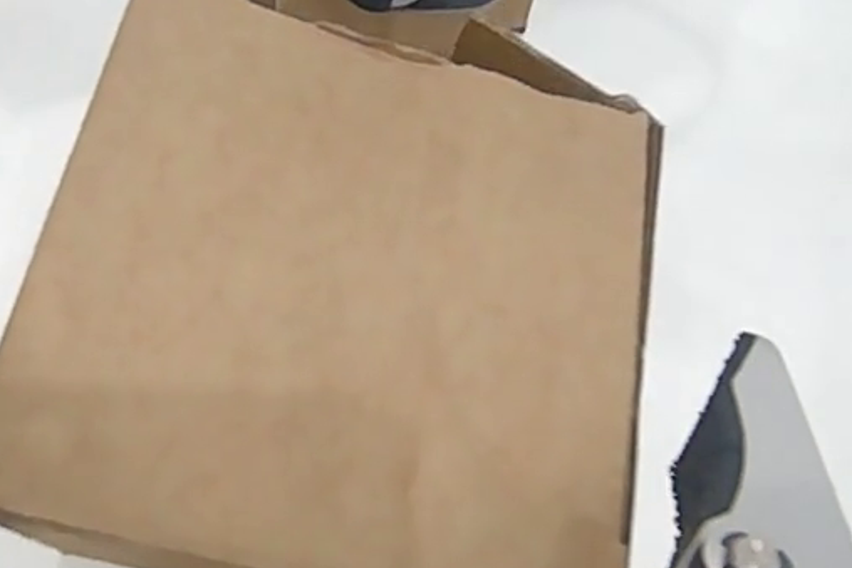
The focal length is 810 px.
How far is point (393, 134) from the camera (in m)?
0.113
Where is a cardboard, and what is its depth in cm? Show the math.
Pixel: (327, 327)
Opposite edges: (61, 181), (637, 383)
Size in the image = √((637 - 61)² + (383 - 181)²) = 610 px
Real size ≈ 8.0 cm
Depth = focal length × real size / size in the image = 810 × 8.0 / 610 = 10.6 cm
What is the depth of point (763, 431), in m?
0.100
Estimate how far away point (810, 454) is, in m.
0.098
